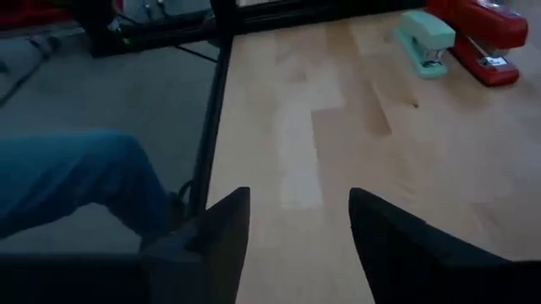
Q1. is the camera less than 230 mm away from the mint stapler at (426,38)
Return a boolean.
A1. false

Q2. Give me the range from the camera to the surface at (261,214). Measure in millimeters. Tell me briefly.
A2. That's 270 mm.

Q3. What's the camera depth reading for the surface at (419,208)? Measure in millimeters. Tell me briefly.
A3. Its depth is about 249 mm.

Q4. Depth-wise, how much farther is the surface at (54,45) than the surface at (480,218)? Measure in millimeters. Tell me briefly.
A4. Roughly 2139 mm.

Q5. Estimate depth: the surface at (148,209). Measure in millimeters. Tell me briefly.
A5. 638 mm.

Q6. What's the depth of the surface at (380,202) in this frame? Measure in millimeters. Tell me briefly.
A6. About 92 mm.

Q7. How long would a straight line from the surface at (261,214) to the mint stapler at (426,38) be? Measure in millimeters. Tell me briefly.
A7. Around 292 mm, point to point.

